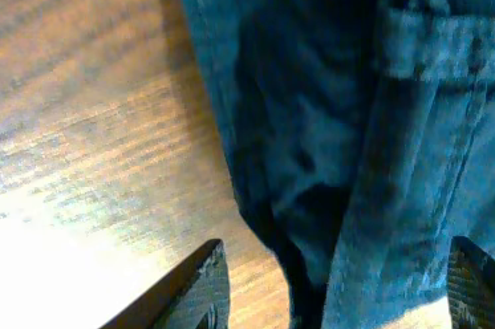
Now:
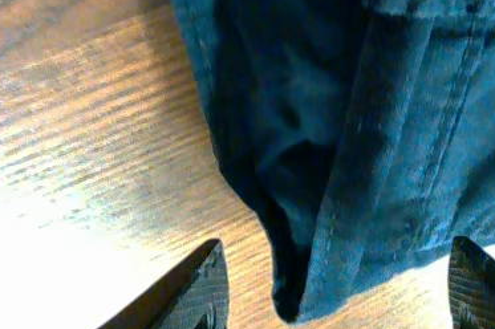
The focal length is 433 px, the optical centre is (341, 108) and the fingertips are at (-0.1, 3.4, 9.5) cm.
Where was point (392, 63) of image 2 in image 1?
[400, 119]
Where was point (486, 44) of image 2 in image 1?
[488, 98]
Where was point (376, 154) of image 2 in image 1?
[386, 196]
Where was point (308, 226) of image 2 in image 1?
[323, 265]
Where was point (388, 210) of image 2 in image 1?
[399, 249]
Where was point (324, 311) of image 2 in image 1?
out of view
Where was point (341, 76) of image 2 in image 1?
[354, 123]
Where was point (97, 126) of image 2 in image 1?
[127, 174]
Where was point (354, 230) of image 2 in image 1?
[368, 261]
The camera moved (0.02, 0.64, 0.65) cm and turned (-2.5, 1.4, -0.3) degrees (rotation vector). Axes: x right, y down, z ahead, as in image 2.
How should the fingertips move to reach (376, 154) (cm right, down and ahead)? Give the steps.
Match in image 1: (386, 196)
Lens distortion: small
With the camera's turn undone = (386, 196) rotated by (2.5, -1.4, 0.3) degrees = (375, 177)
Shift in y = 177 - 154 = 23 px
Pixels from centre = 177 - 108 = 69 px
Depth = (focal length * move down - pixels from centre * move ahead) / shift = (433 * 0.64 - 69 * 0.65) / 23 = (277.12 - 44.85) / 23 = 232.27 / 23 = 10.1 cm
Right of the camera = (x - centre x) * depth / focal length = (376 - 341) * 10.1 / 433 = 0.8 cm
Down from the camera = (y - centre y) * depth / focal length = (154 - 108) * 10.1 / 433 = 1.1 cm
Offset = (right, down, depth) - fingertips = (0.8, 1.1, 10.1) - (-0.1, 3.4, 9.5) = (0.9, -2.3, 0.6) cm
Between the fingers? no
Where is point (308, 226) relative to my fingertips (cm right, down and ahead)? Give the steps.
Match in image 1: (323, 265)
Lens distortion: small
With the camera's turn undone = (323, 265) rotated by (2.5, -1.4, 0.3) degrees = (312, 244)
Shift in y = 244 - 226 = 18 px
Pixels from centre = 244 - 108 = 136 px
Depth = (focal length * move down - pixels from centre * move ahead) / shift = (433 * 0.64 - 136 * 0.65) / 18 = (277.12 - 88.4) / 18 = 188.72 / 18 = 10.5 cm
Right of the camera = (x - centre x) * depth / focal length = (308 - 341) * 10.5 / 433 = -0.8 cm
Down from the camera = (y - centre y) * depth / focal length = (226 - 108) * 10.5 / 433 = 2.9 cm
Offset = (right, down, depth) - fingertips = (-0.8, 2.9, 10.5) - (-0.1, 3.4, 9.5) = (-0.7, -0.5, 1.0) cm
Between the fingers? maybe
